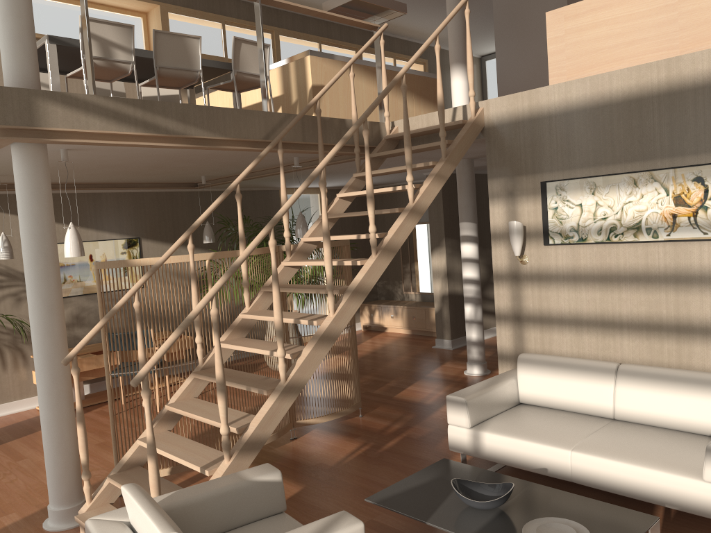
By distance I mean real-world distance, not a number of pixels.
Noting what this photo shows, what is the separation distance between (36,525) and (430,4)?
28.4ft

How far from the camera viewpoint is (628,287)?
4.33m

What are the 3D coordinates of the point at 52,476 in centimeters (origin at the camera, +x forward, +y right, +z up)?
(386, -190, -132)

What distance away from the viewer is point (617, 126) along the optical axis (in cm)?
427

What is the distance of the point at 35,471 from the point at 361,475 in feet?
8.66

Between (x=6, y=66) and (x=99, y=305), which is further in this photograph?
(x=99, y=305)

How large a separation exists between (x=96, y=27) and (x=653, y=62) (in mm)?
4070

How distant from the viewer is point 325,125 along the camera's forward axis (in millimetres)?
5246

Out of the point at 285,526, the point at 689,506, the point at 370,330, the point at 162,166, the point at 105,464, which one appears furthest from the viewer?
the point at 370,330

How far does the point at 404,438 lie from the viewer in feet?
16.5

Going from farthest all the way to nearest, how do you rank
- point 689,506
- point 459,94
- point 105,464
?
point 459,94 > point 105,464 > point 689,506

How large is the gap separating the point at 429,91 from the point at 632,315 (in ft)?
14.7

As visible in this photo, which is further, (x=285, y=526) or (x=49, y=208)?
(x=49, y=208)

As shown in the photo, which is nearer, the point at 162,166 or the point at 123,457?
the point at 123,457

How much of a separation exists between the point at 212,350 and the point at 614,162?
10.2ft

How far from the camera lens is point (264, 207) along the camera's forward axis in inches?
356

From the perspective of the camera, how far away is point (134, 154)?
5.09 metres

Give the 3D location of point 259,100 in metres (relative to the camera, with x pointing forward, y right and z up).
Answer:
(7.13, -1.11, 1.92)

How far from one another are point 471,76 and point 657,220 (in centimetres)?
182

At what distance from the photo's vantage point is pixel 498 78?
8.98m

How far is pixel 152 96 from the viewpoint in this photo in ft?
21.7

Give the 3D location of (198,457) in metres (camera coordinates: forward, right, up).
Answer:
(3.52, -0.90, -1.09)

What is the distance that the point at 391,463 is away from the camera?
452 centimetres
